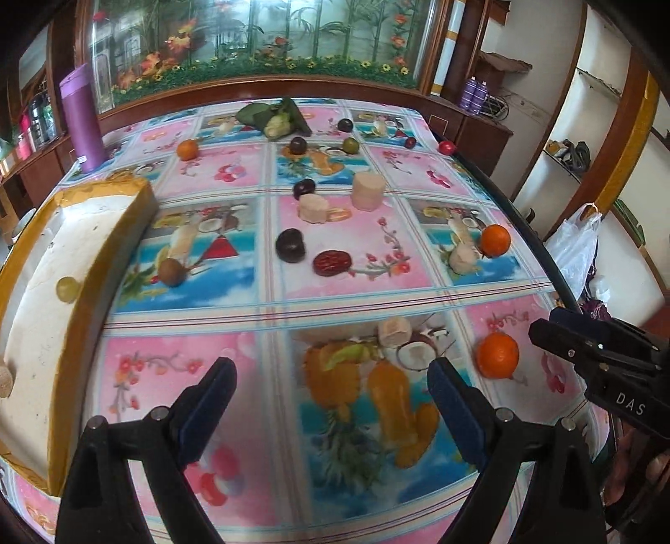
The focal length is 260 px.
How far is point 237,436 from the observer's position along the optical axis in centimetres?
12.3

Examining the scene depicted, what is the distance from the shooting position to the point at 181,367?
0.462 feet

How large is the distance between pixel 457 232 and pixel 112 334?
0.344 meters

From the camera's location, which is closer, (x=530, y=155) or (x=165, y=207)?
(x=165, y=207)

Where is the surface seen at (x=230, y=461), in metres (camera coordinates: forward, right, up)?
(0.113, -0.057, -0.098)

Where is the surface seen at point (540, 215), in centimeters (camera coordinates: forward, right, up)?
(96.8, 108.8, 38.0)

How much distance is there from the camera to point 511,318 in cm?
19.8

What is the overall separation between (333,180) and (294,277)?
0.490 ft

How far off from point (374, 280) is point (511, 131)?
1.632 metres

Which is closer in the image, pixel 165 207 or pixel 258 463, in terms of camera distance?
pixel 258 463

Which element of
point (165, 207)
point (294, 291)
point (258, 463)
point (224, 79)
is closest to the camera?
point (258, 463)

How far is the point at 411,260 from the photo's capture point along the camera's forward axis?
22.2cm

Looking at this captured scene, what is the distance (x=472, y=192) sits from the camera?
330 millimetres

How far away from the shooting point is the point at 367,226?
0.789ft

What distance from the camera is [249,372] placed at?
14.8cm

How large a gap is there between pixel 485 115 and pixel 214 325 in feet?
5.412

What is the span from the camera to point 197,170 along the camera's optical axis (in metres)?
0.274
